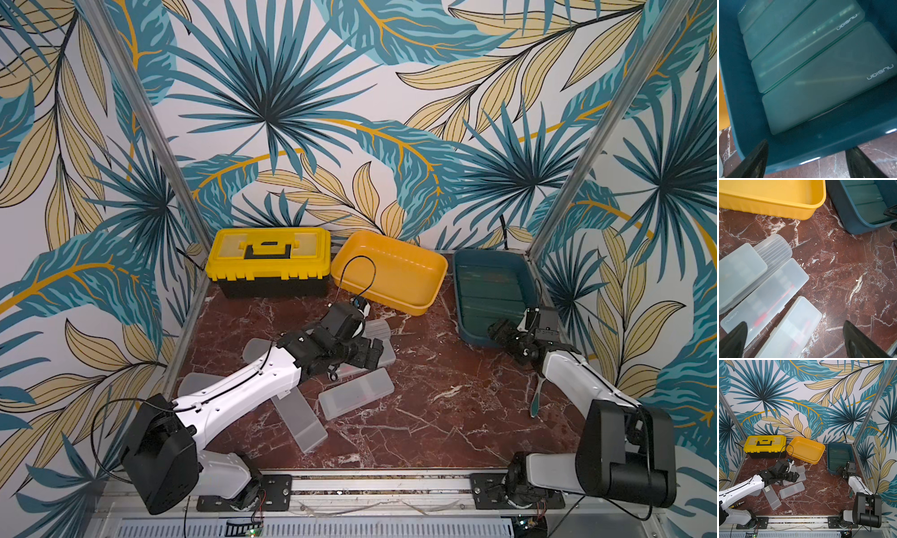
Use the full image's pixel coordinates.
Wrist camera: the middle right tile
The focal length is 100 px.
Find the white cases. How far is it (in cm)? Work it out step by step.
Location: (770, 297)
Edge pixels: (754, 290), (777, 313)
Size in the image = sqrt((777 - 754)^2 + (313 - 290)^2) = 33 px
Real size ≈ 7.0 cm
Distance = focal length * real size / size in the image = 100 * 7.0 / 33 = 21.2 cm
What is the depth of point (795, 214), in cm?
27.1
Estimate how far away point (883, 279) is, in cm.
33.9
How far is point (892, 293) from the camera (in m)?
0.336
